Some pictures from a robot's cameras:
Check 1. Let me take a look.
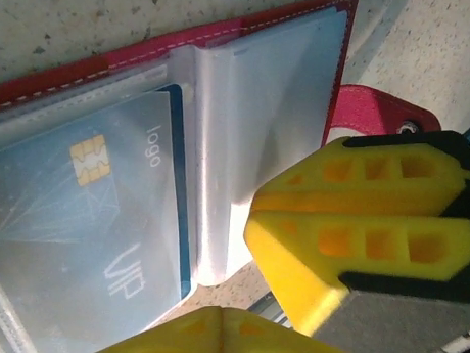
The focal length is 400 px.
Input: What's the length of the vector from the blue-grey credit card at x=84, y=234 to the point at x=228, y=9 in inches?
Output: 2.8
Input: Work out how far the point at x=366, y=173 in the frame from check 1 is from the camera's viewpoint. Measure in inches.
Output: 5.2
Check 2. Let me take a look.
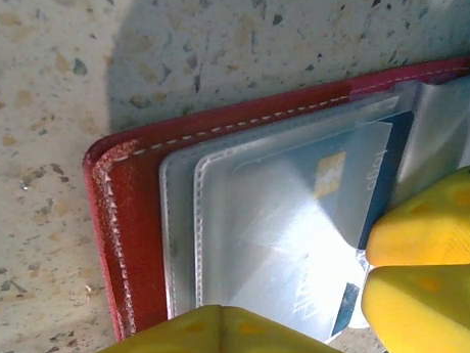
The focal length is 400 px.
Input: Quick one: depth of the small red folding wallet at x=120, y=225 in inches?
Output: 2.8
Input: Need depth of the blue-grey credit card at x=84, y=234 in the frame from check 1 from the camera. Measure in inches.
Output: 3.8
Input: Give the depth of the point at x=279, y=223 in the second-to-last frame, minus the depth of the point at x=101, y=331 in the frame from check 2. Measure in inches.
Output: 1.2
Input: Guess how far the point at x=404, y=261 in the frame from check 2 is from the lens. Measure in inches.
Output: 4.6
